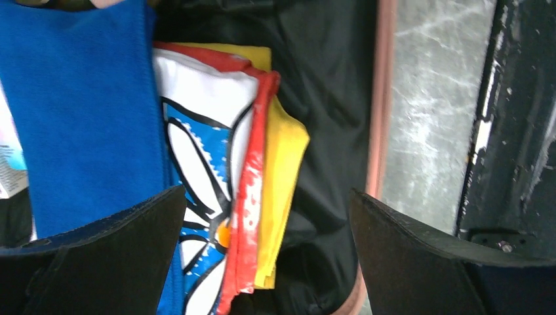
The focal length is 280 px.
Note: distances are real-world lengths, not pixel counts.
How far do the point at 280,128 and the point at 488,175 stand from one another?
244mm

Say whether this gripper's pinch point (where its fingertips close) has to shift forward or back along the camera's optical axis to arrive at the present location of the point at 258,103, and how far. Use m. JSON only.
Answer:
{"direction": "forward", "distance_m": 0.068}

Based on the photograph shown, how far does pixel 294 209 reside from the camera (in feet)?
1.06

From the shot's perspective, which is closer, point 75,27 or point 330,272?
point 75,27

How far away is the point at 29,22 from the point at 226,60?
15.4cm

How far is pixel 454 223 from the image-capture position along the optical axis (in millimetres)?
340

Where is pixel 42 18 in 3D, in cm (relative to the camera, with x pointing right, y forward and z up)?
(-18.0, 21.5, 10.9)

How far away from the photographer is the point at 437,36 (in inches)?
10.51

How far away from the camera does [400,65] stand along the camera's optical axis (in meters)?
0.28

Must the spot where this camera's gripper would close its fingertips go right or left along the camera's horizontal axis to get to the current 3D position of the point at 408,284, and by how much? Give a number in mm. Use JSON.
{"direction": "right", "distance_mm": 44}

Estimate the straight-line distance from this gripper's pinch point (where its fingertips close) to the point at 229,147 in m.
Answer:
0.08

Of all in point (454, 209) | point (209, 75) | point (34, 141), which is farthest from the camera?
point (454, 209)

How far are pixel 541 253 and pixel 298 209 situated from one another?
0.972 feet

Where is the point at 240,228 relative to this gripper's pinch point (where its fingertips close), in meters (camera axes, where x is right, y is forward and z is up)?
(-0.028, 0.114, -0.047)

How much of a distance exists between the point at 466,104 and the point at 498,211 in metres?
0.14

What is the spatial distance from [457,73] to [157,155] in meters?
0.29

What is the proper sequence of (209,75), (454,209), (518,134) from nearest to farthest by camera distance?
(209,75) → (518,134) → (454,209)

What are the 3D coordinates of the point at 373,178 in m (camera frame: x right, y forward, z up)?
(0.071, 0.210, -0.014)

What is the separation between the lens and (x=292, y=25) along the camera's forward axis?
0.23m

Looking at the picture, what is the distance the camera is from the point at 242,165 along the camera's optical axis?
235mm

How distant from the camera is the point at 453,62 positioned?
27.4 cm

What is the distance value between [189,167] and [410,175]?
0.799ft

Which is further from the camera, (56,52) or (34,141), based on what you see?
(34,141)

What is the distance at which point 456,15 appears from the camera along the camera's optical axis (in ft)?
0.85

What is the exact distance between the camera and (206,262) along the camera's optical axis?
0.25 metres

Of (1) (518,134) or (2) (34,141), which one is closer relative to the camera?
(2) (34,141)

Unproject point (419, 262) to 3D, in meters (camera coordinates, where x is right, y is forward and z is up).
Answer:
(0.038, 0.075, -0.028)
